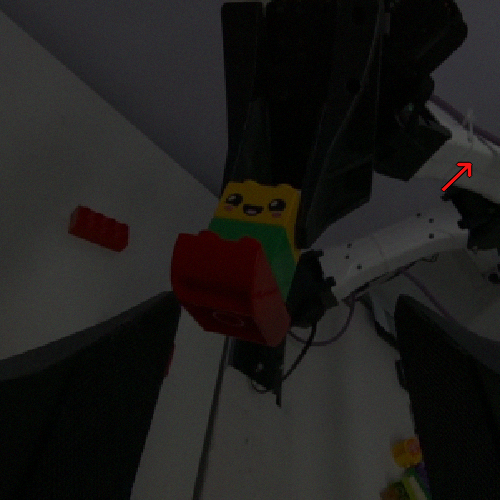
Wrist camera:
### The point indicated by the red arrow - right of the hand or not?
Yes

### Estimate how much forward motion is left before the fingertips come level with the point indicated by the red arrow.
0.254 m

